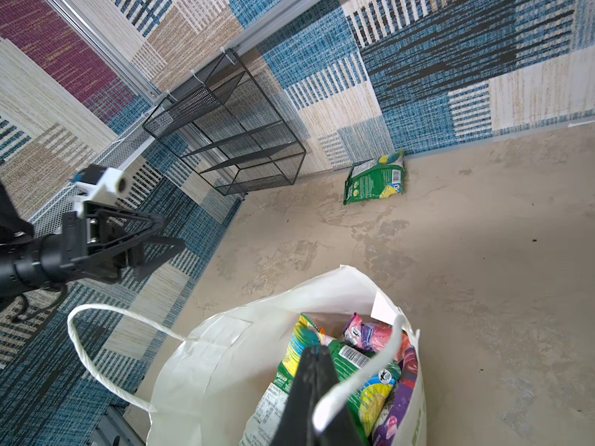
With scissors working down from the picture's top, which of the purple packet near (394, 411) or the green packet near (374, 180) do they reach first?
the green packet
Which of the purple packet near (394, 411) or the green packet near (374, 180) leaves more empty space between itself and the bottom of the image?
the green packet
